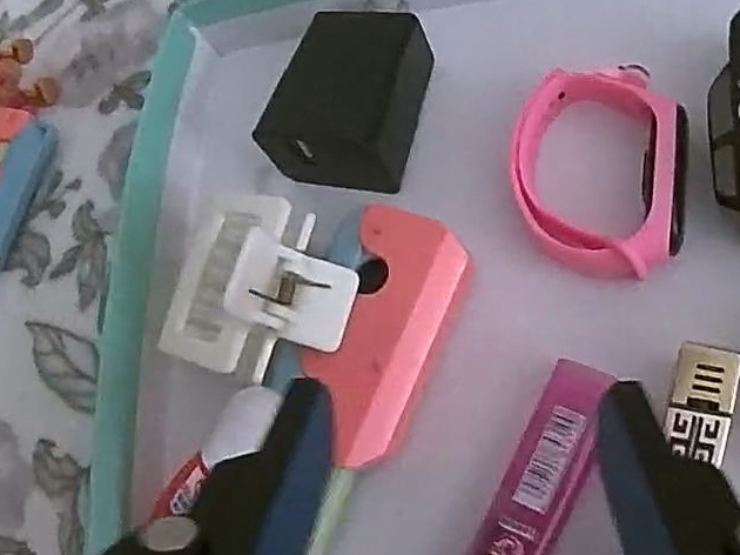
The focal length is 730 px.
Prompt: When swapping the black charger and the pink wristband, which object travels toward the left of the frame: the pink wristband or the black charger?
(a) the pink wristband
(b) the black charger
Response: (a)

Prompt: If the camera pans left, does the pink wristband leave the frame later or earlier than whatever is at the centre right now?
(a) later
(b) earlier
Response: (b)

Prompt: If some code reports x(the magenta tube) > x(the black charger) for this photo, which way across the image, right or left, does its x-axis run?
(a) right
(b) left
Response: (a)

Prompt: Which way, right or left, should the robot turn its wrist to bring the magenta tube to the middle of the picture?
(a) left
(b) right
Response: (b)

